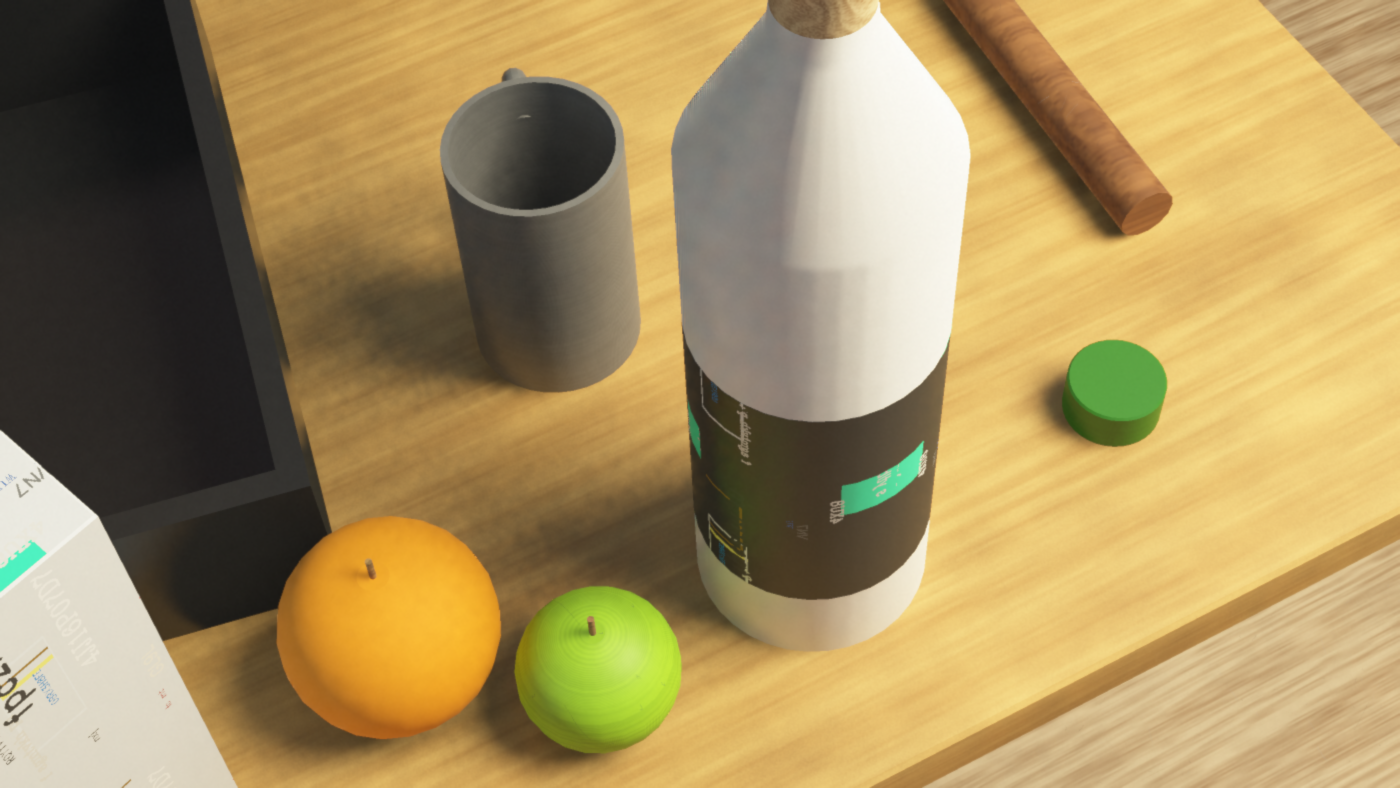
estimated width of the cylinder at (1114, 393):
3.8 centimetres
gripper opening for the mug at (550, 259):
6.6 centimetres
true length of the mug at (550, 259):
13.1 centimetres
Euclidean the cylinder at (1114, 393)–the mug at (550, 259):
22.7 centimetres
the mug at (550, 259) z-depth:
78.8 centimetres
